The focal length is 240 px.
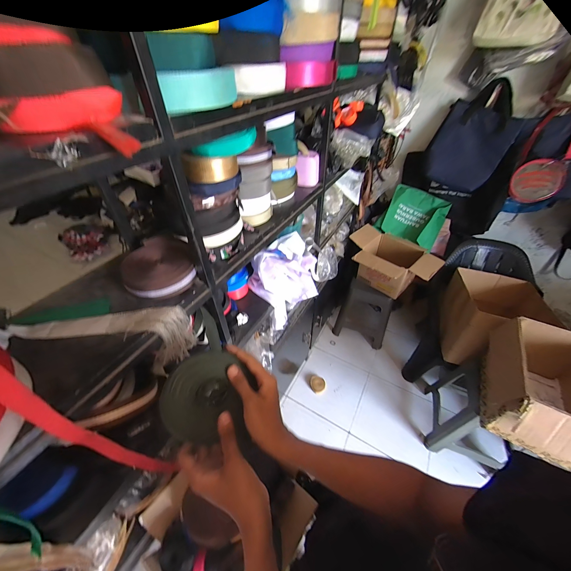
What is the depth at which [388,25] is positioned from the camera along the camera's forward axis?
0.79 metres

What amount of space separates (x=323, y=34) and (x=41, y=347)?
2.536 ft

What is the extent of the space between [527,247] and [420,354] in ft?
3.53

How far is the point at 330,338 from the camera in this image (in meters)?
1.74

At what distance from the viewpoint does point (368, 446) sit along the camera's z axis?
1.29m

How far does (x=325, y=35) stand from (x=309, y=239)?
56.1 cm

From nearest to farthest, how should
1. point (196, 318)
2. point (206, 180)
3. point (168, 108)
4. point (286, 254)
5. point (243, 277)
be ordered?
point (168, 108) → point (206, 180) → point (196, 318) → point (243, 277) → point (286, 254)

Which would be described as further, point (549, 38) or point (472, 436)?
point (472, 436)

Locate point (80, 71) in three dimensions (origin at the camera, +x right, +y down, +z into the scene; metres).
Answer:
(-0.212, -0.221, 0.251)

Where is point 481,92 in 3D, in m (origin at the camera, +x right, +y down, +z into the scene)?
(0.906, -0.890, 1.121)

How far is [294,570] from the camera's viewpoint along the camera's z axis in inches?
19.31

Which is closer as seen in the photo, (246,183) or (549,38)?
(246,183)

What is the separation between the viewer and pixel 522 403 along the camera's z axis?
0.74 m

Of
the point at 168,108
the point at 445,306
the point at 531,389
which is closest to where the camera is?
the point at 168,108

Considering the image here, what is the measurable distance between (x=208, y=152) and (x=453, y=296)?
1346 millimetres

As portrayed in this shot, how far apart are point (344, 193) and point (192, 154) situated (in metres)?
0.77

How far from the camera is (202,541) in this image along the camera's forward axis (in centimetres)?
50.5

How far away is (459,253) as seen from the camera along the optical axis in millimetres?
1460

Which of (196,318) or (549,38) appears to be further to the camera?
(549,38)

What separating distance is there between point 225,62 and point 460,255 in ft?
5.22

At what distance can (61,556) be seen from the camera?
33.1cm

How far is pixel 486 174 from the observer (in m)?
1.25

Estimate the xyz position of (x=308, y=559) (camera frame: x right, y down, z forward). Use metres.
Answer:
(0.047, 0.547, 0.484)
